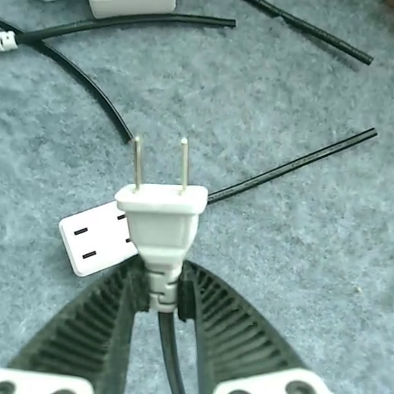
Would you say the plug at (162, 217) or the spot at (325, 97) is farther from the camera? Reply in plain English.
Of the pair the plug at (162, 217) and the spot at (325, 97), the one farther out is the spot at (325, 97).
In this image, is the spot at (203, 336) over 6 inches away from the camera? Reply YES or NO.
NO.
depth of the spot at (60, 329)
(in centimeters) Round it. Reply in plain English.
The distance from the camera to the spot at (60, 329) is 8 centimeters.
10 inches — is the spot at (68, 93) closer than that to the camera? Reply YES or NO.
YES.
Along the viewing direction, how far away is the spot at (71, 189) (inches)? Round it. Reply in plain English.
Measured from the camera, the spot at (71, 189) is 8 inches away.
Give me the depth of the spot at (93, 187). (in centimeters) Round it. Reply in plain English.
The depth of the spot at (93, 187) is 20 centimeters.
